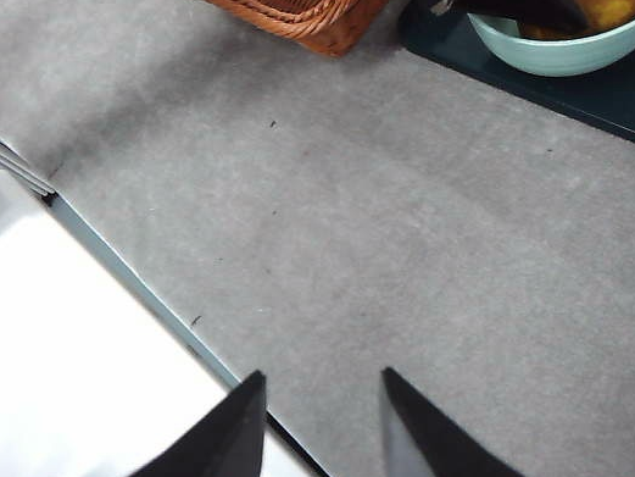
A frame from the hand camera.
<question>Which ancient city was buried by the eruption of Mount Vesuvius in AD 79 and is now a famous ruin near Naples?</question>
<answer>The city was Pompeii.</answer>
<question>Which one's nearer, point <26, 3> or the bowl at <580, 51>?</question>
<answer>The bowl at <580, 51>.</answer>
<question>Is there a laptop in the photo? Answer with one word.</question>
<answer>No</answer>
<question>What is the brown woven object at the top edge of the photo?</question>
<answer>It is a wicker-style basket.</answer>
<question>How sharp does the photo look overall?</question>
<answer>Slightly soft and grainy</answer>
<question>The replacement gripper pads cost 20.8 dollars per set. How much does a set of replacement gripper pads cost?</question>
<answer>A set of replacement gripper pads costs 20.8 dollars.</answer>
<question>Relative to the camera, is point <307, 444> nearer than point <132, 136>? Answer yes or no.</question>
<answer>Yes.</answer>
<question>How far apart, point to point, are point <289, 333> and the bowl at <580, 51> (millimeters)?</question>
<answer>226 mm.</answer>
